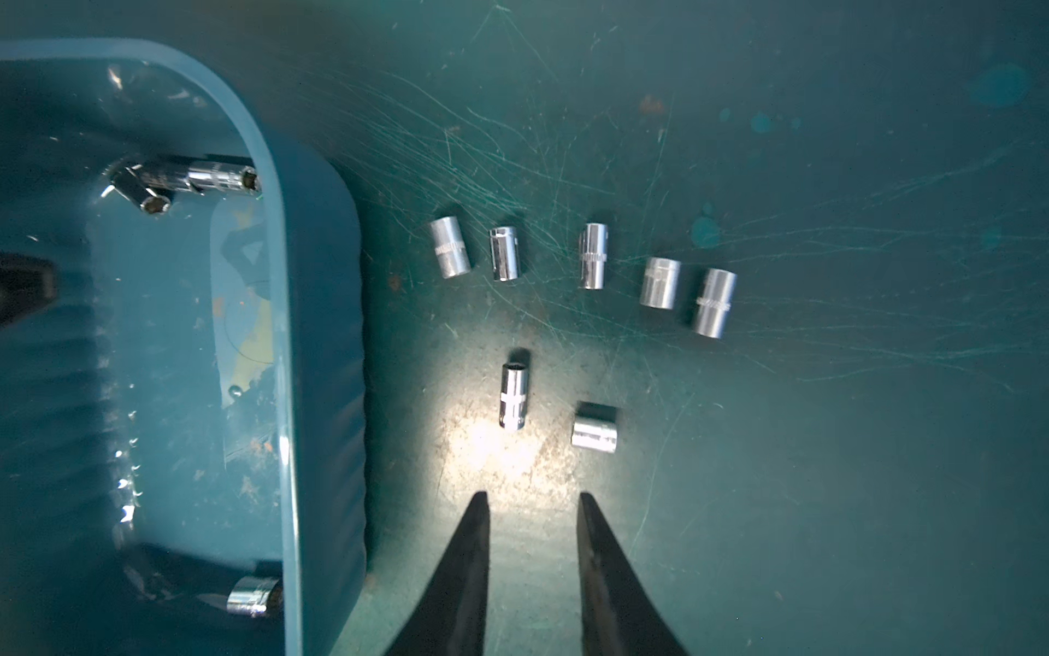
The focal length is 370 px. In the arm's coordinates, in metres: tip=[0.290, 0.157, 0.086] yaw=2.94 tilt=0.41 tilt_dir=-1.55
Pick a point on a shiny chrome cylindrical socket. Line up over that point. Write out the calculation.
Shiny chrome cylindrical socket: at (449, 247)
Where the gripper would land: (540, 425)
Gap right in the picture ≈ -0.039 m
Gap up in the picture ≈ 0.075 m
Picture right, in the arm's axes = (cos(yaw), sin(yaw)) = (cos(2.94), sin(2.94)) = (-0.980, 0.200)
Picture up, in the arm's axes = (-sin(yaw), cos(yaw)) = (-0.200, -0.980)
Move = gap right × picture right + gap up × picture up = -0.039 × (-0.980, 0.200) + 0.075 × (-0.200, -0.980) = (0.023, -0.081) m
New position = tip + move = (0.290, 0.157) + (0.023, -0.081) = (0.313, 0.076) m
Distance to move = √(0.023² + (-0.081)²) = 0.084 m
Lined up to begin with (within 0.02 m)? 0.084 ≥ 0.02, so no
